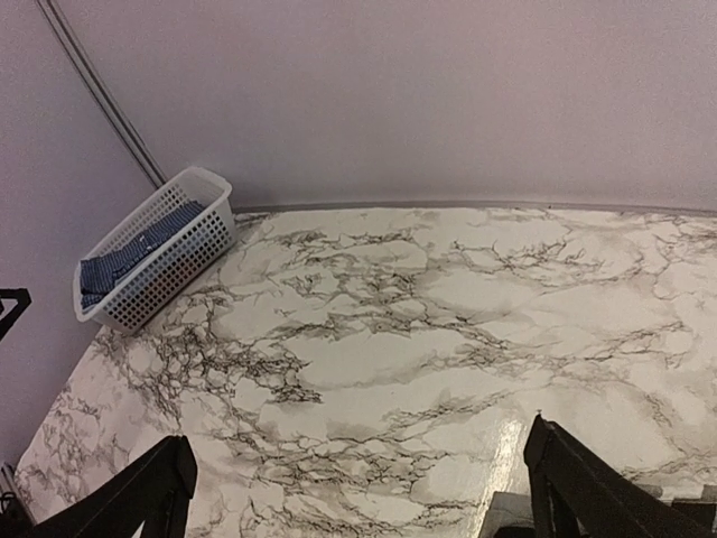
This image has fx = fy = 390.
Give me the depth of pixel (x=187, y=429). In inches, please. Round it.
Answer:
17 inches from the camera.
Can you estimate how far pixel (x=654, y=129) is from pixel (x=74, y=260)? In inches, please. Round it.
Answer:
That's roughly 40 inches.
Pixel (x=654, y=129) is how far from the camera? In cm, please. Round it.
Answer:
Maybe 35 centimeters.
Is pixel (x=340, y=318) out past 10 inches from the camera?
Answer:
yes
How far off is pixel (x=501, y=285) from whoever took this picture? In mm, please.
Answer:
It's about 425 millimeters away.
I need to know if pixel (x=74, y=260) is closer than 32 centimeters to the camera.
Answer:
no
